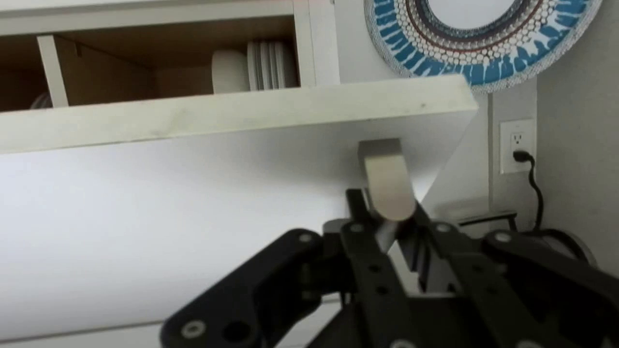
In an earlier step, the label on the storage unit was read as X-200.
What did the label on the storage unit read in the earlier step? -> The label on the storage unit read X-200.
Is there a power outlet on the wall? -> Yes, there is a white power outlet on the wall at the right.
Give me the difference in range between point [464, 63] and point [56, 148], the first being farther. In millimetres, please. Digits only. -> 594
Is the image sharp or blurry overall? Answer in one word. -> Blurry
Tell me the distance from the camera to point [262, 254]. In millimetres, please. Digits only. -> 112
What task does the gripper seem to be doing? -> It seems to be opening or closing a white drawer or door by its handle.
